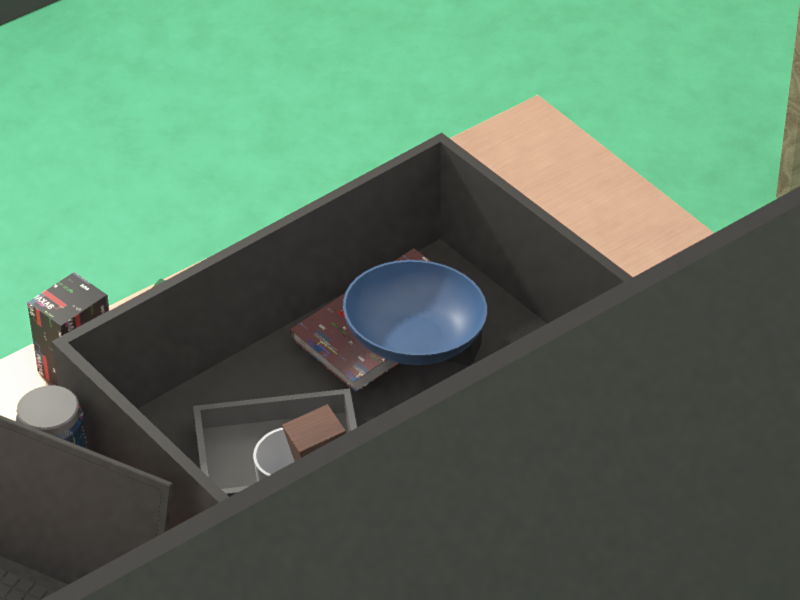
In this image, the depth of pixel (x=122, y=583) is roughly 2.2 m.
The photo places the bowl seen at (x=414, y=311) at a depth of 3.1 m.
Measured in 3D, the distance from pixel (x=147, y=487) to the bowl seen at (x=414, y=311) is 0.5 m.
